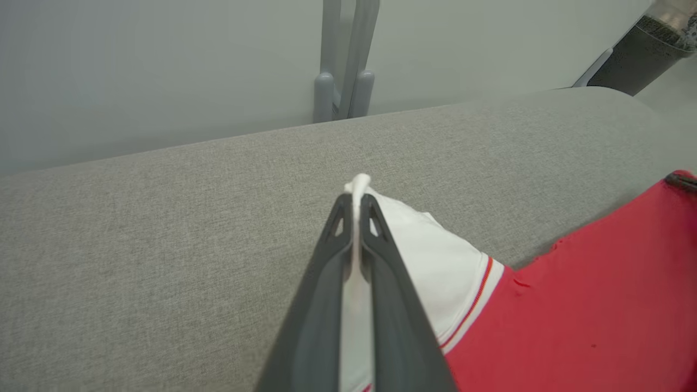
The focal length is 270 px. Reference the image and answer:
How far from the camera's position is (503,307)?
0.179 m

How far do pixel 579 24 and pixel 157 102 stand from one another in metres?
1.007

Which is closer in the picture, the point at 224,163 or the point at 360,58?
the point at 224,163

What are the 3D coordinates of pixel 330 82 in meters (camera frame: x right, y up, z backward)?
(-0.035, 0.210, -0.529)

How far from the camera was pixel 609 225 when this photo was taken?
23.5 cm

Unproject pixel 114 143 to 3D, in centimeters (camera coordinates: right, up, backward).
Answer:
(-42.2, 8.0, -46.6)

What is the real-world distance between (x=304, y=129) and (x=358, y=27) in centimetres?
30.0

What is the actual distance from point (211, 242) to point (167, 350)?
0.067 meters

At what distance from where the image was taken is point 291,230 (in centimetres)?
19.6

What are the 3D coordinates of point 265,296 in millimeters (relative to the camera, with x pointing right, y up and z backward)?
(-52, -69, -167)

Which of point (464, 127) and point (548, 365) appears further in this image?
point (464, 127)

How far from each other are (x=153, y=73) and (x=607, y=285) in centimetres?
60.4

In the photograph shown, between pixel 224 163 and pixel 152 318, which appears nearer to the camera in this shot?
pixel 152 318

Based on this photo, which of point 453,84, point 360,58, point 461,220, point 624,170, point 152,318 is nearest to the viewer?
point 152,318

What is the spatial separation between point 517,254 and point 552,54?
82.0 centimetres

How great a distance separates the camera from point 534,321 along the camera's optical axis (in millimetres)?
179

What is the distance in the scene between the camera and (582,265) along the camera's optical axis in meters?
0.208

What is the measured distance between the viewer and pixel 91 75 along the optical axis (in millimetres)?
369

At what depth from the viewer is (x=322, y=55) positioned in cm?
48.9

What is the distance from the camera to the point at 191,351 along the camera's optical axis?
0.480 ft

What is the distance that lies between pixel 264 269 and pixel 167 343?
2.59 inches

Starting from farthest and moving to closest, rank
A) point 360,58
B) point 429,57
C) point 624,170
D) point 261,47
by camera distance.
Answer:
1. point 429,57
2. point 360,58
3. point 261,47
4. point 624,170

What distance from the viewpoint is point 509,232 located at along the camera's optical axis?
0.718 ft
